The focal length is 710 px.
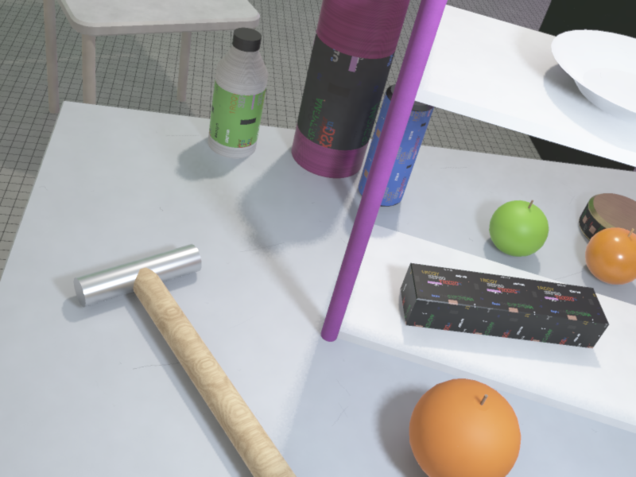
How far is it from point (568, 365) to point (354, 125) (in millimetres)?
335

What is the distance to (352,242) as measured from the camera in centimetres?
56.1

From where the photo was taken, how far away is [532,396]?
0.63m

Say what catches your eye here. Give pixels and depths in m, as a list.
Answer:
- bottle (238,97): 0.765 m
- box (502,306): 0.647 m
- hammer (188,347): 0.568 m

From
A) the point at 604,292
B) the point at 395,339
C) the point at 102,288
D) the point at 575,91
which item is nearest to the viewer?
the point at 575,91

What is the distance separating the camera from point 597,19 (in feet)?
6.90

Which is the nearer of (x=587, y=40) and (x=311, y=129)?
(x=587, y=40)

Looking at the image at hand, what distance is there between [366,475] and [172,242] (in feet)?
0.96

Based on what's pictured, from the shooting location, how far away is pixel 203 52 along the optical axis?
2453 millimetres

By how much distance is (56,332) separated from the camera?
58.3 cm

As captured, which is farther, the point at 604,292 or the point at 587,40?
the point at 604,292

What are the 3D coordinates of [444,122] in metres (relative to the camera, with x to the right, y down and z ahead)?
(0.435, -0.400, 2.424)

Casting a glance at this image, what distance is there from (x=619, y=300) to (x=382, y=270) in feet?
0.88

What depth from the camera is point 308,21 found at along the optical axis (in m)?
2.83

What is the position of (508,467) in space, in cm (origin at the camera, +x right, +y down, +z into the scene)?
(13.8, 16.7, 51.3)

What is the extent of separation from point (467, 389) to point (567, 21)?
6.718ft

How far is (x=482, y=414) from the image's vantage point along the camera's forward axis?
1.670 feet

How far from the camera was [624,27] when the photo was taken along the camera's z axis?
196.5 centimetres
